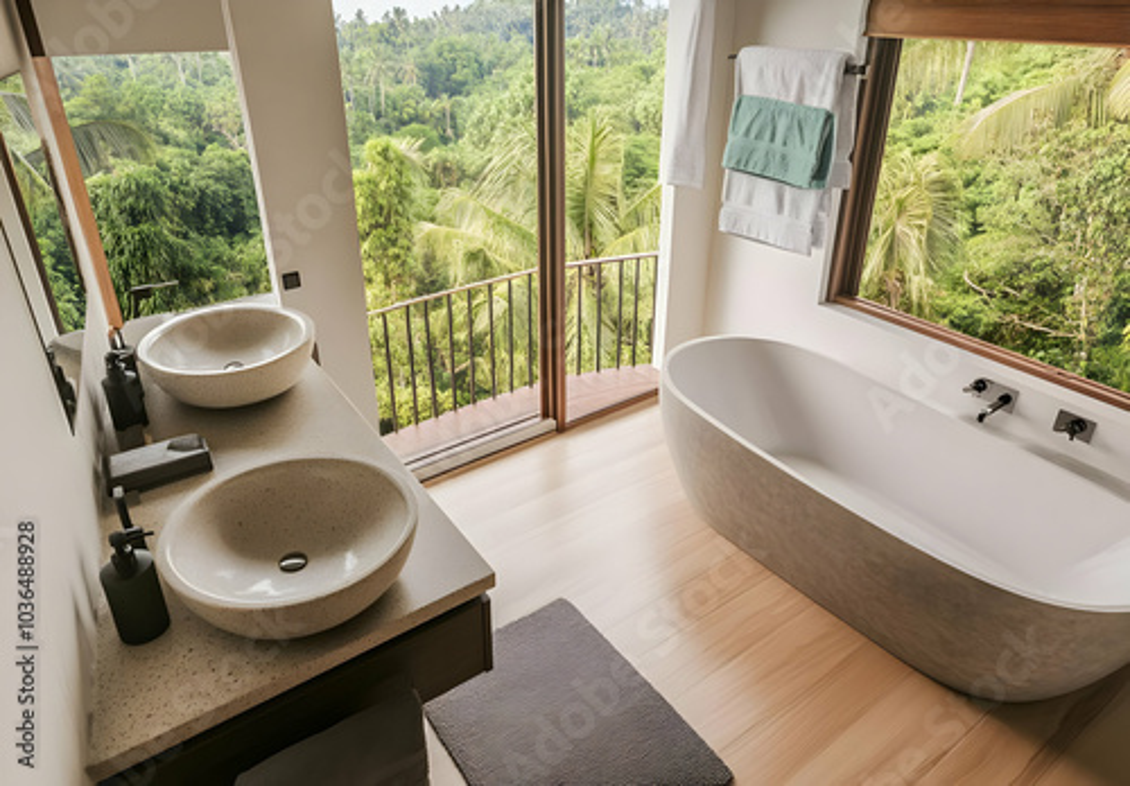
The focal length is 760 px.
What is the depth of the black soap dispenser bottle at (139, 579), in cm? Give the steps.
Edges: (120, 529), (144, 644)
Physical size ≈ 18.1 cm
Size in the image = sqrt((144 - 120)^2 + (644 - 529)^2) = 117 px
Depth = focal length * physical size / size in the image = 760 * 18.1 / 117 = 117.6 cm
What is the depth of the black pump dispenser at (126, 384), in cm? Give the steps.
Edges: (114, 348), (132, 429)
Physical size ≈ 18.8 cm
Size in the image = sqrt((132 - 114)^2 + (429 - 348)^2) = 83 px
Depth = focal length * physical size / size in the image = 760 * 18.8 / 83 = 172.1 cm
